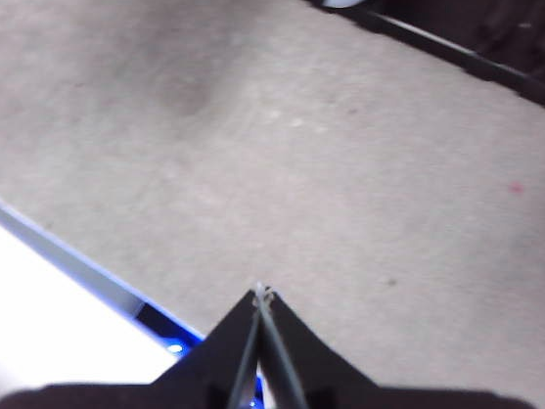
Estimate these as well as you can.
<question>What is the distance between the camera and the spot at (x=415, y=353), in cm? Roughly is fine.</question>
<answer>Depth: 37 centimeters.</answer>
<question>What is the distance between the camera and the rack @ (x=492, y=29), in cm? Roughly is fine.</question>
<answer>Depth: 41 centimeters.</answer>
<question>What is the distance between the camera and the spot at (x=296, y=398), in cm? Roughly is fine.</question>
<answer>Depth: 8 centimeters.</answer>
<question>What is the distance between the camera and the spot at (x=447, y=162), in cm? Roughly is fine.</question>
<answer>Depth: 40 centimeters.</answer>
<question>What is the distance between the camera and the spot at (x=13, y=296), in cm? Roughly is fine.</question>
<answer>Depth: 44 centimeters.</answer>
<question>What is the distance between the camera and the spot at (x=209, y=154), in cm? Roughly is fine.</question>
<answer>Depth: 45 centimeters.</answer>
